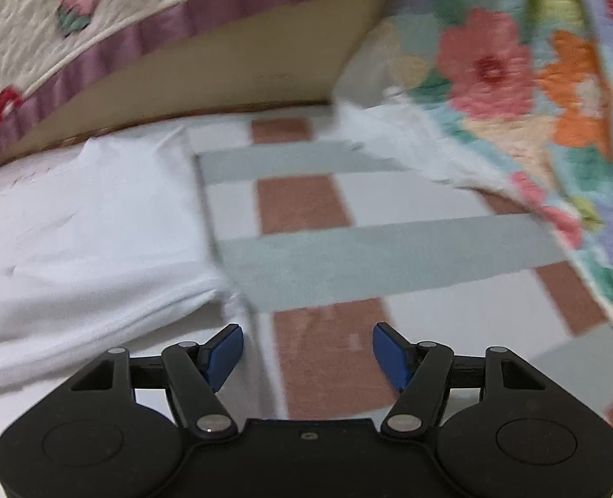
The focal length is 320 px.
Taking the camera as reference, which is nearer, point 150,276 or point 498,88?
point 150,276

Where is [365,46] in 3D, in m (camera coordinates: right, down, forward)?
(0.073, -0.256, 0.345)

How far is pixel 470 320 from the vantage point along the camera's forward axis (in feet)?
0.588

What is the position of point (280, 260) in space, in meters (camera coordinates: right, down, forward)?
(-0.017, 0.007, 0.209)

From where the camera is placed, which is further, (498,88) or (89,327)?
(498,88)

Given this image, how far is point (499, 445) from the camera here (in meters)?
0.044

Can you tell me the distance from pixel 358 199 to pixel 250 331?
0.461 ft

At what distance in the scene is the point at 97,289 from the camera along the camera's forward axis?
0.176 metres

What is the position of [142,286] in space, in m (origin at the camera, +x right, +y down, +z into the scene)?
(-0.102, 0.023, 0.181)

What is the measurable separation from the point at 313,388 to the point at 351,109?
12.70 inches

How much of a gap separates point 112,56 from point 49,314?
1.009 feet

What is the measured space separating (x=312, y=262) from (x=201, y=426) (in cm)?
15.9

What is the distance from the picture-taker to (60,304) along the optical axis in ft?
0.548

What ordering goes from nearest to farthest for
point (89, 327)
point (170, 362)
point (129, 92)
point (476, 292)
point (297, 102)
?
point (170, 362) < point (89, 327) < point (476, 292) < point (129, 92) < point (297, 102)

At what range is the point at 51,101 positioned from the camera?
29.8cm

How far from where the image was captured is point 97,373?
0.072 meters

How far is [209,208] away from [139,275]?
0.269 ft

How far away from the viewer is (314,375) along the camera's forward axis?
0.156 metres

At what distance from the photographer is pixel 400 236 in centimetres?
22.8

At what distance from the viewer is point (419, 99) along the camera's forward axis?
372 mm

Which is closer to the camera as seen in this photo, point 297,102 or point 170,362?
point 170,362

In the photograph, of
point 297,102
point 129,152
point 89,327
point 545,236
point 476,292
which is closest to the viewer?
point 89,327

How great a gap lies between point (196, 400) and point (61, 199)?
0.284 metres
